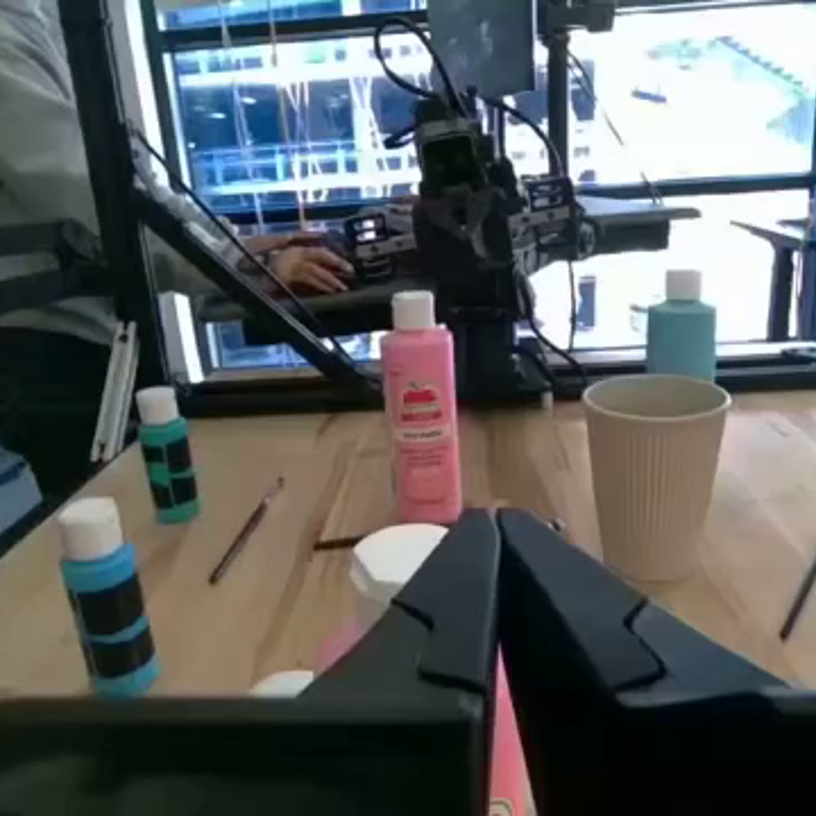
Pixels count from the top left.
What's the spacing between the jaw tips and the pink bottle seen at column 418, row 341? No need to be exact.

375 millimetres

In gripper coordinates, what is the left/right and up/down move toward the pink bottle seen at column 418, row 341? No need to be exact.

left by 23 millimetres, down by 71 millimetres

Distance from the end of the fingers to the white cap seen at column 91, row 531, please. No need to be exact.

295 millimetres

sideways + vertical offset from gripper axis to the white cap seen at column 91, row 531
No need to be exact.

left by 174 millimetres, down by 120 millimetres

